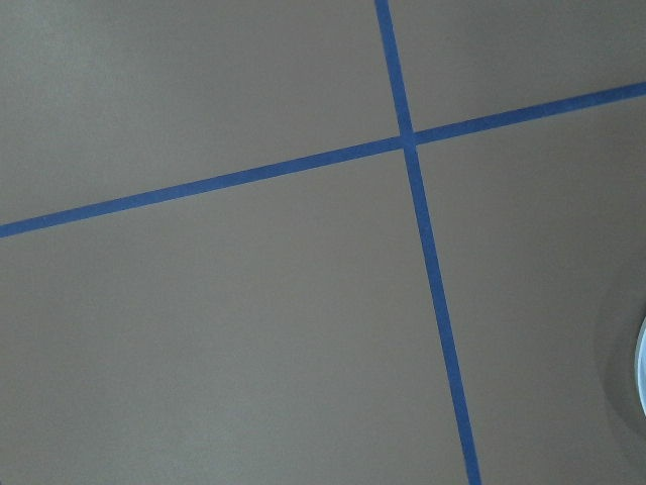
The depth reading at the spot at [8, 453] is 39 centimeters.
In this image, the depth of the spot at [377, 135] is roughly 35 centimeters.
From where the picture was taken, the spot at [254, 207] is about 36 centimeters away.
